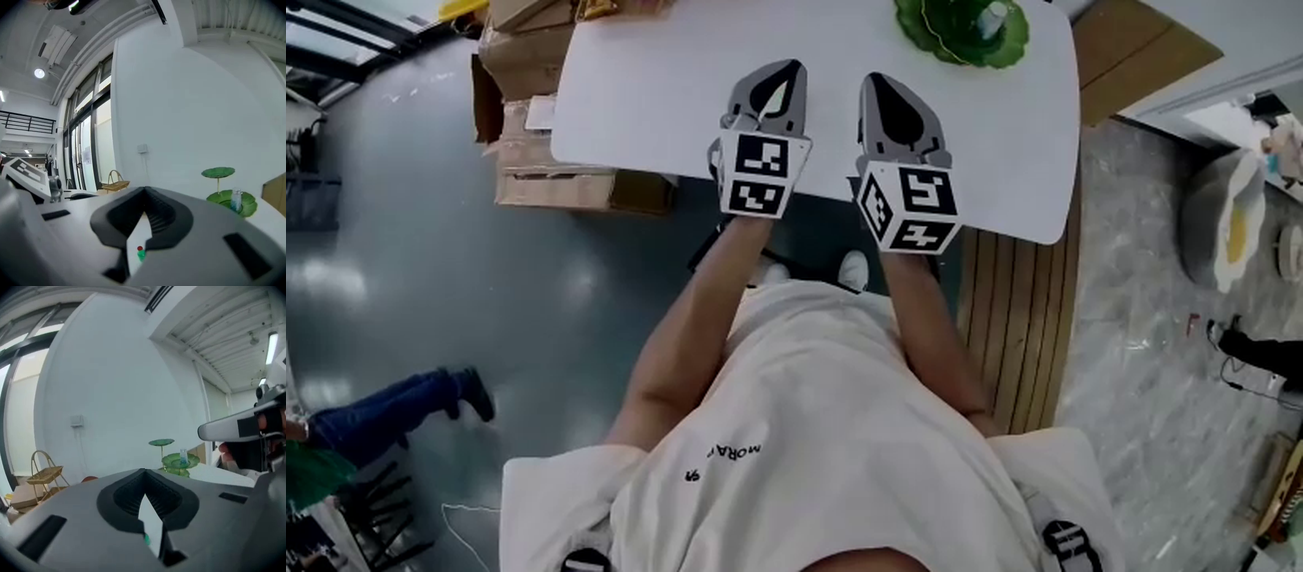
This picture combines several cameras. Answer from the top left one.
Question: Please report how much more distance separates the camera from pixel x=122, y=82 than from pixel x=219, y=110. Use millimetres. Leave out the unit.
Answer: 507

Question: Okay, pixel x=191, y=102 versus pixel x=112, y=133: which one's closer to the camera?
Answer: pixel x=191, y=102

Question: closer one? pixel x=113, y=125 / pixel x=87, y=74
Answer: pixel x=113, y=125

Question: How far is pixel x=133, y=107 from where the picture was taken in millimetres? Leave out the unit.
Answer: 900

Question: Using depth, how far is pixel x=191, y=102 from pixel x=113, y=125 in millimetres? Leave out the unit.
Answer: 870

